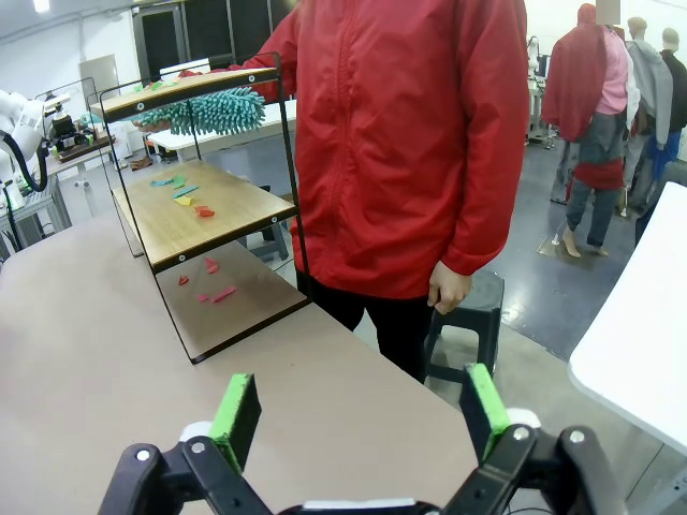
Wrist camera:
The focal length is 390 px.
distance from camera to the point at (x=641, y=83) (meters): 1.96
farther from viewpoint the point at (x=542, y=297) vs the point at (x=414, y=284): point at (x=542, y=297)
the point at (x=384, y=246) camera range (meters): 0.60
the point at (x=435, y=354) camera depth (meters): 1.53
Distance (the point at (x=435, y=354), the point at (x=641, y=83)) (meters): 2.49
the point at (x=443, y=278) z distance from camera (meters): 0.58
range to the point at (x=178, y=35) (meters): 4.93
